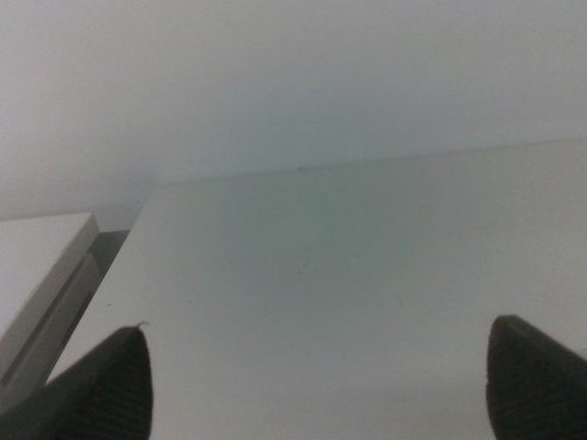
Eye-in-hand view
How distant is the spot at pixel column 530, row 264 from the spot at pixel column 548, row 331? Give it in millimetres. 77 mm.
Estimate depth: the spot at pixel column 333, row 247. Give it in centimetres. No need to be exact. 49 cm.
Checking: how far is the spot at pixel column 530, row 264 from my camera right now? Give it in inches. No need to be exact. 17 in.
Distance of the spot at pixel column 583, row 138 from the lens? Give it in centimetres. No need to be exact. 61 cm.
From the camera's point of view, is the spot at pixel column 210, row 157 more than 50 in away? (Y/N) N.
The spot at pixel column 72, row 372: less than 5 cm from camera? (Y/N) N.
